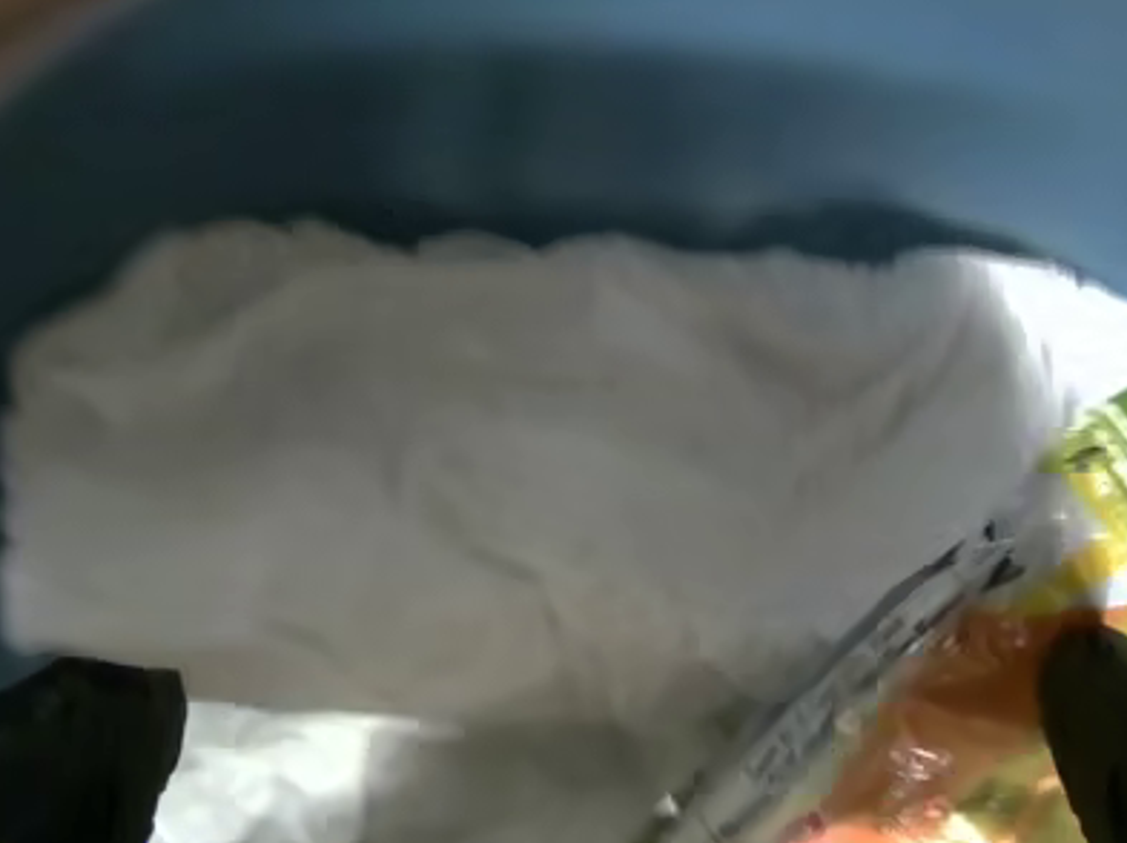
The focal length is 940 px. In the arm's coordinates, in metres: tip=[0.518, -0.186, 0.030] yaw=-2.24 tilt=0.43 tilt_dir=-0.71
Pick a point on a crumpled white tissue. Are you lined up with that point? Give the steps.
Crumpled white tissue: at (517, 463)
Where the gripper would land: (599, 655)
Gap right in the image ≈ -0.009 m
Gap up in the image ≈ 0.021 m
Image right, in the arm's axes = (cos(yaw), sin(yaw)) = (cos(-2.24), sin(-2.24)) = (-0.620, -0.784)
Image up, in the arm's axes = (-sin(yaw), cos(yaw)) = (0.784, -0.620)
Move = gap right * image right + gap up * image up = -0.009 * (-0.620, -0.784) + 0.021 * (0.784, -0.620) = (0.022, -0.006) m
New position = tip + move = (0.518, -0.186) + (0.022, -0.006) = (0.540, -0.192) m
Length of the move = sqrt(0.022^2 + (-0.006)^2) = 0.023 m
Lined up (within 0.02 m)? 0.023 >= 0.02, so no
